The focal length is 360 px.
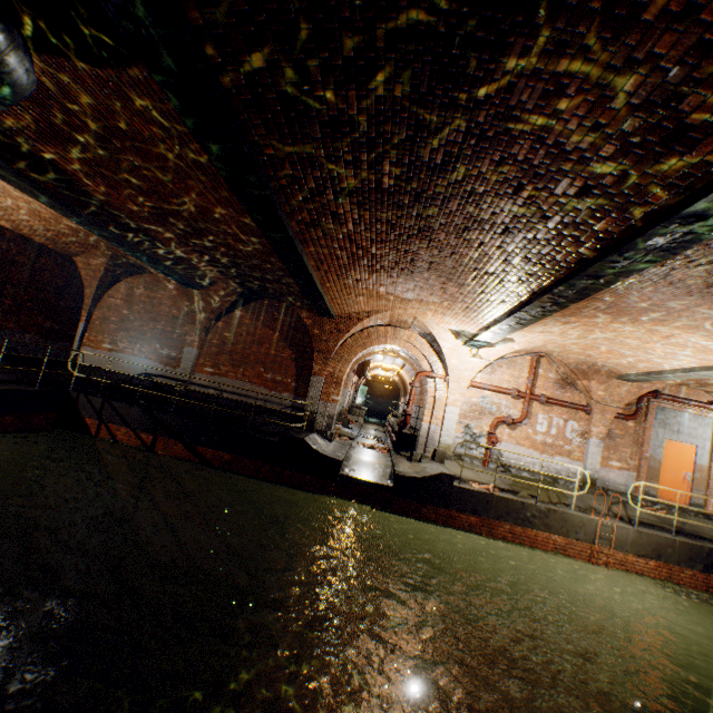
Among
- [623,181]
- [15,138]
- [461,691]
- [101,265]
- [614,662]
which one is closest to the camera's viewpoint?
[623,181]

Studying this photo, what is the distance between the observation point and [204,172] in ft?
17.0

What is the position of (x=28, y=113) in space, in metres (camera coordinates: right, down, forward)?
(-4.60, -3.41, 5.00)

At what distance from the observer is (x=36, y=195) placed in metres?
6.93

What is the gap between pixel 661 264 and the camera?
4754 mm

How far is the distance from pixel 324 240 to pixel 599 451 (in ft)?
39.2

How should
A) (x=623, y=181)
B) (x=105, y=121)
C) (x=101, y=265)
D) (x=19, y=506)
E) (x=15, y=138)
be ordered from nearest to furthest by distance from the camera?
(x=623, y=181)
(x=105, y=121)
(x=15, y=138)
(x=19, y=506)
(x=101, y=265)

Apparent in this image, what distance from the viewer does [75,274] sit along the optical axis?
13.3 meters

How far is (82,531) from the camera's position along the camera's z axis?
10953 millimetres

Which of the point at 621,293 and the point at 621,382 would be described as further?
the point at 621,382

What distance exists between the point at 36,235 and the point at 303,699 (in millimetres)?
14989

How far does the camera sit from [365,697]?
8469mm

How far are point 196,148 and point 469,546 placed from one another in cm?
1126

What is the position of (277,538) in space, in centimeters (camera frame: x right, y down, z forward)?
(-234, 542, 1060)

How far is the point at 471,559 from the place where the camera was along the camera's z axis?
10227mm

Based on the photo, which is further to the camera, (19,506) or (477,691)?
(19,506)

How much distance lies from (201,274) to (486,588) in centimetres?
1281

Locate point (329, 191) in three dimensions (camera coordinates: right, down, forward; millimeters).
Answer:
(-383, -2318, 4996)

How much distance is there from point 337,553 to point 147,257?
1008 cm

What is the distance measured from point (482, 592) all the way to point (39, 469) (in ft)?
45.3

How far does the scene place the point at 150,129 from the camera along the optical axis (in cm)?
462

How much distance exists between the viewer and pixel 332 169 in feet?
14.9

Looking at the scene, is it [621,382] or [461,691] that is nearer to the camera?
[461,691]
